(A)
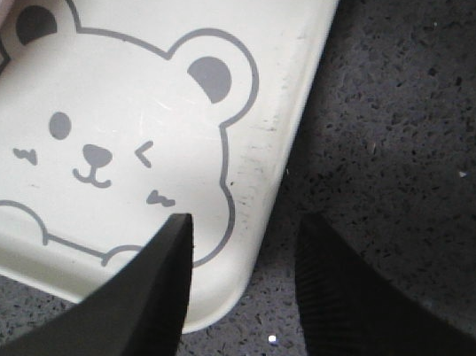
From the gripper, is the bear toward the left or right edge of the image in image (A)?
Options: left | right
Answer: left
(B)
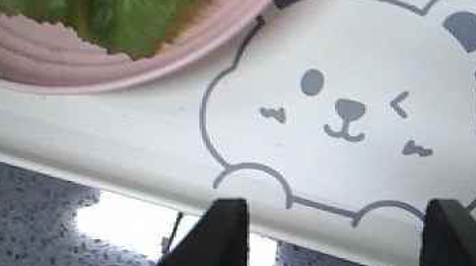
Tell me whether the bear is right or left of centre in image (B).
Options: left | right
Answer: right
